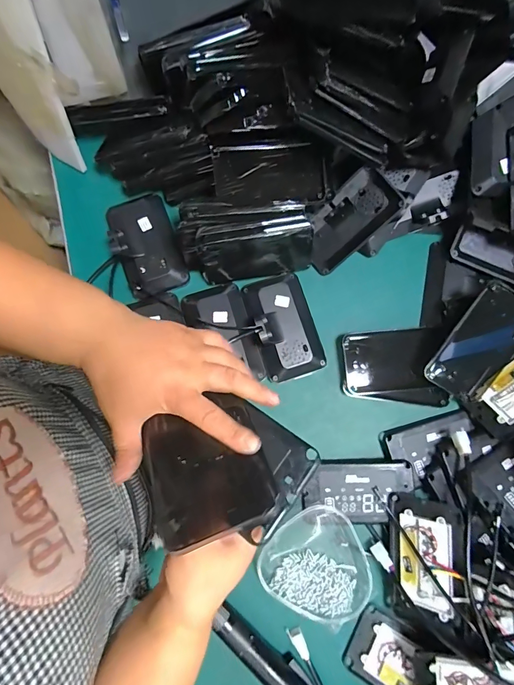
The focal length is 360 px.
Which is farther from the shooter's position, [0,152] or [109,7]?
[0,152]

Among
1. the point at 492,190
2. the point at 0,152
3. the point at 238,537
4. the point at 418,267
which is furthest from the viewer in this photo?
the point at 0,152

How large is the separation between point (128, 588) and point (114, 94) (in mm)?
673

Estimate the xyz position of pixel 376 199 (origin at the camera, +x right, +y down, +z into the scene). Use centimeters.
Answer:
(17.9, -21.5, 53.9)

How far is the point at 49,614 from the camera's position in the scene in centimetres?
21.0

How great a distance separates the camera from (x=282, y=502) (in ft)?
0.91

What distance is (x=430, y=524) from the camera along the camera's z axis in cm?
47.3

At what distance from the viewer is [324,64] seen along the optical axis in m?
0.43

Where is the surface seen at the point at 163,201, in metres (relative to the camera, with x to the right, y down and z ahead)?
(-0.151, -0.227, 0.577)

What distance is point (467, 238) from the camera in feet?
1.88

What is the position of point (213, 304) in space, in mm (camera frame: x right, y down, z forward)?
(-65, -56, 535)

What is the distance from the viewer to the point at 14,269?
0.29 metres

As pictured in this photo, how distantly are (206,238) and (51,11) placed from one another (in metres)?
0.34

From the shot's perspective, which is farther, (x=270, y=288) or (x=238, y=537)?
(x=270, y=288)

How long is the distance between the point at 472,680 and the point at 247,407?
45.0cm

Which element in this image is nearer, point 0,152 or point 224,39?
point 224,39

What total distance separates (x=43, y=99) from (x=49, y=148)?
11.2cm

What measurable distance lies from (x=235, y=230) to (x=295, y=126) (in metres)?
0.16

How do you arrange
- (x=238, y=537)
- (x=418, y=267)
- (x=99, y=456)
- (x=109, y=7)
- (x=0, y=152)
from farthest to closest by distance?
1. (x=0, y=152)
2. (x=418, y=267)
3. (x=109, y=7)
4. (x=99, y=456)
5. (x=238, y=537)

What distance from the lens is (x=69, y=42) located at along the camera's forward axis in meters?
0.48

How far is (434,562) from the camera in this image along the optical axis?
1.521 ft

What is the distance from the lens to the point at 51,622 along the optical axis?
209 mm

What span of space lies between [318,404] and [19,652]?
1.379 ft
